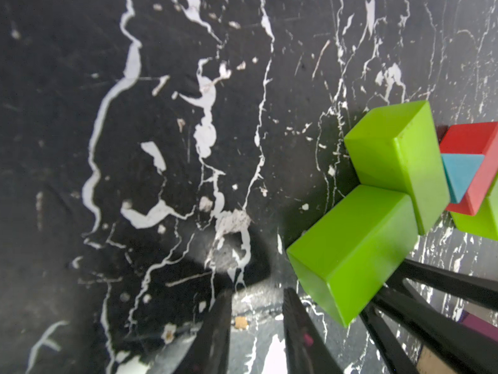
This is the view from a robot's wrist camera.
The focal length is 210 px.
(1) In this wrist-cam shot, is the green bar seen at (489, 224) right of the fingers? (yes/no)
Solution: Yes.
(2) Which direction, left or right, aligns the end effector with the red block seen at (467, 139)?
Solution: Right.
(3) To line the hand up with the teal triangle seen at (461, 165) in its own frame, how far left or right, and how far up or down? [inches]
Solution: 4.6 in right, 1.6 in up.
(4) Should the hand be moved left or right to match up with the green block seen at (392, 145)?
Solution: Right.
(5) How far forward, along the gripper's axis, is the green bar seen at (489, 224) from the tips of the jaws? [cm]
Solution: Roughly 6.6 cm.
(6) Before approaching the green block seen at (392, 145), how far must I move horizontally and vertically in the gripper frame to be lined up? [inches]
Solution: 2.3 in right, 2.3 in up.
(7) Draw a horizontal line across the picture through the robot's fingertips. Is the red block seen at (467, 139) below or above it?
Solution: Above.
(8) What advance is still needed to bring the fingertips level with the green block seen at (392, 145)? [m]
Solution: Roughly 0.028 m.
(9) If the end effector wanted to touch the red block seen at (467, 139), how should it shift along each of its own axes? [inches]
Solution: 5.8 in right, 1.8 in up, 3.3 in forward.
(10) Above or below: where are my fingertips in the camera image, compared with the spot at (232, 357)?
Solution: Above.
